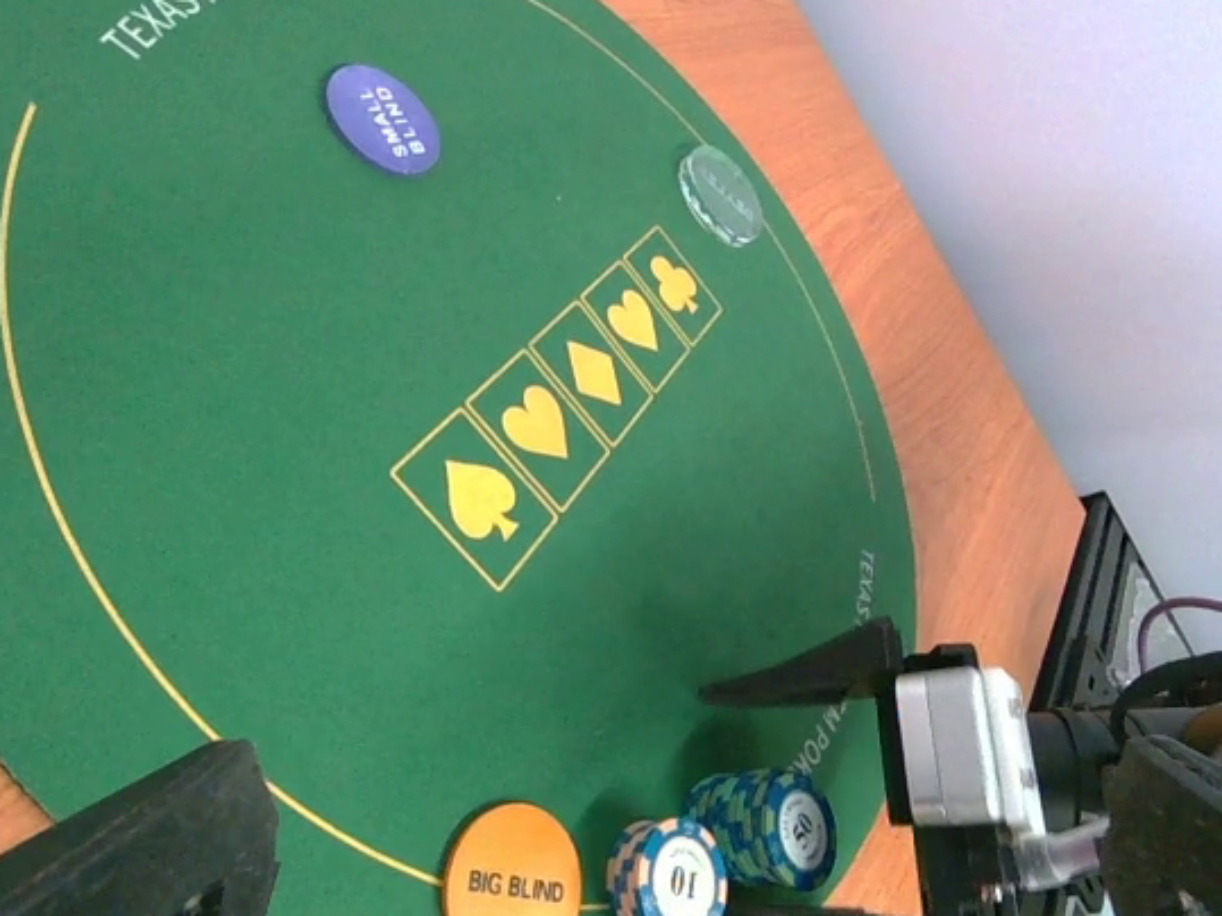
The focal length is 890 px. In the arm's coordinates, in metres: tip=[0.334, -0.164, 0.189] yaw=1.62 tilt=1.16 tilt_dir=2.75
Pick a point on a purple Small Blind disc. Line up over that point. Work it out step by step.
Purple Small Blind disc: at (377, 112)
Spot straight below the gripper: (160, 906)
Offset right in the picture ~ -0.003 m
Offset up in the picture ~ 0.274 m
Picture right, in the arm's axes = (cos(yaw), sin(yaw)) = (cos(1.62), sin(1.62)) = (-0.049, 0.999)
Picture up, in the arm's axes = (-sin(yaw), cos(yaw)) = (-0.999, -0.049)
Move = offset right * picture right + offset up * picture up = -0.003 * (-0.049, 0.999) + 0.274 * (-0.999, -0.049) = (-0.274, -0.016) m
Goal = tip + move = (0.334, -0.164) + (-0.274, -0.016) = (0.060, -0.180) m
Length of the move = sqrt((-0.274)**2 + (-0.016)**2) = 0.274 m
Lined up before moving (within 0.02 m)? 0.274 >= 0.02, so no
